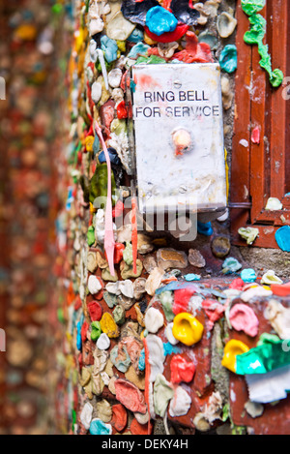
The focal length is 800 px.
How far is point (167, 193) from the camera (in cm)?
62.3
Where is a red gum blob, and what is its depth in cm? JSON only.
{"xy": [194, 50], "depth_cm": 66.7}
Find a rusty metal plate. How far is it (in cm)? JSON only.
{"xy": [179, 136], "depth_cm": 62.4}
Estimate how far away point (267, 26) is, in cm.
66.0
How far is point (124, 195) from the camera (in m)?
0.684
